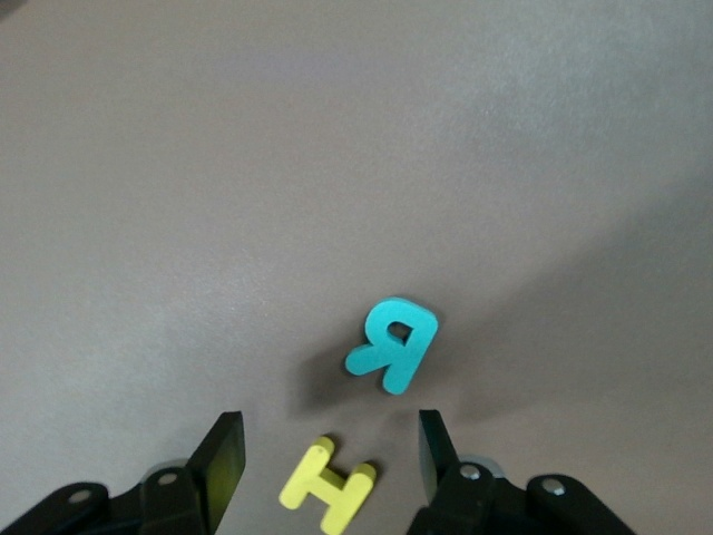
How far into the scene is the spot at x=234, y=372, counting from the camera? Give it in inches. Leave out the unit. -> 7.1
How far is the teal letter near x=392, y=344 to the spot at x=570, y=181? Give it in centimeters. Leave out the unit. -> 8.9
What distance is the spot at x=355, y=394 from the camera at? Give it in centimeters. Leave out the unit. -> 17.5
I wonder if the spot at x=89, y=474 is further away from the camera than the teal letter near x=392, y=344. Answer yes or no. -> Yes.
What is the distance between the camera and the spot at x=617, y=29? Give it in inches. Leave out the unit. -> 5.8
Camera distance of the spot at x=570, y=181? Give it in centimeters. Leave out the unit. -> 15.5
